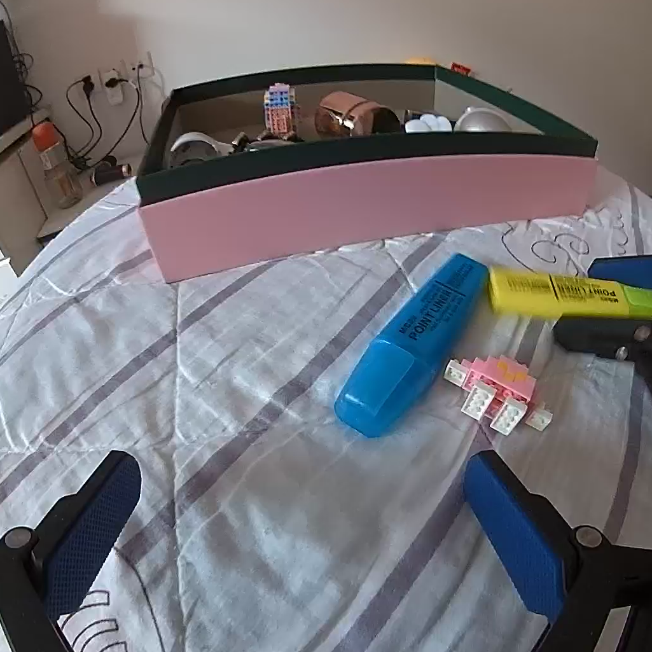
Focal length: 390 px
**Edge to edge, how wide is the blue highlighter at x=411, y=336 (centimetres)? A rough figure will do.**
about 3 cm

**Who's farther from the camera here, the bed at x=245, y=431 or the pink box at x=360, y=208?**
the pink box

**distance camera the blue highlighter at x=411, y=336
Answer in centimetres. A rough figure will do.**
about 13 cm

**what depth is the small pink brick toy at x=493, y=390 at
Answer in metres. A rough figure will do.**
about 0.11 m

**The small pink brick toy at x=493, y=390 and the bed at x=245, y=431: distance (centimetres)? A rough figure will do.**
about 8 cm

